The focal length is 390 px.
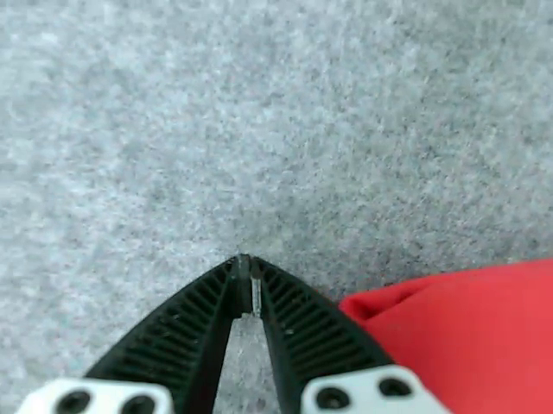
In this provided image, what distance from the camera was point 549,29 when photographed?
0.389 ft

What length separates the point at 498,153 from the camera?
125 millimetres

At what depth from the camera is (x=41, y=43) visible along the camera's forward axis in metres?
0.108

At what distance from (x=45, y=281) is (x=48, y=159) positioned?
3.8 cm

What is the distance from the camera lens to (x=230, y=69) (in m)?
0.112

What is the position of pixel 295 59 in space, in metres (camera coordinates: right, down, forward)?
(0.008, -0.041, 0.113)

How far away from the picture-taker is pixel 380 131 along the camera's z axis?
0.392 ft

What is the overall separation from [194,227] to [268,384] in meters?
0.060

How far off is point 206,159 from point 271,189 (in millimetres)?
22

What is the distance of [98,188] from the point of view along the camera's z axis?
11.6cm

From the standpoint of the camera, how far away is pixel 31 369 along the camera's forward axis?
12.6cm

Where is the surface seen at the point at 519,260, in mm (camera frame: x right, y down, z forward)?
(85, 20, 133)

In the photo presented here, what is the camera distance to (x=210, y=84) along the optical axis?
11.3cm

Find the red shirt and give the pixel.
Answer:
(467, 336)

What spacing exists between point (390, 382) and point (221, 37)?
9.5 centimetres
